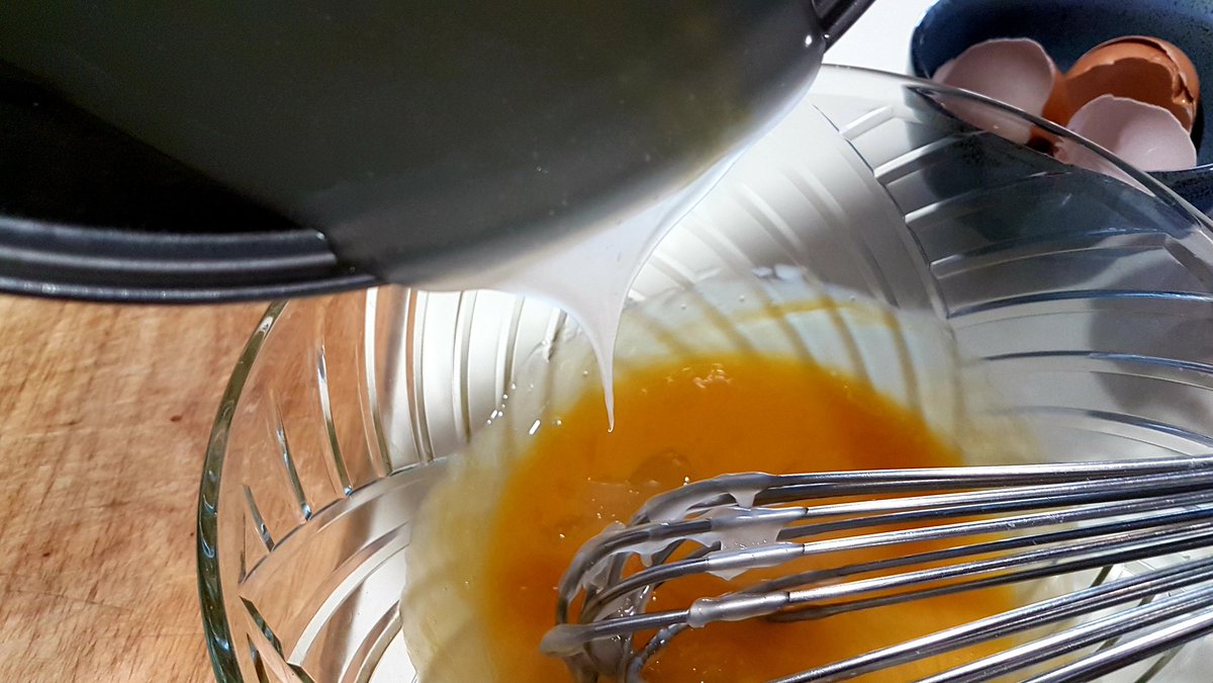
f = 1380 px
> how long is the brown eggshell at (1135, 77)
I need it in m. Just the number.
0.040
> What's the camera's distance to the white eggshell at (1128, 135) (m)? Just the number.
0.414
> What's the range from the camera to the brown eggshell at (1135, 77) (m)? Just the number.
0.421
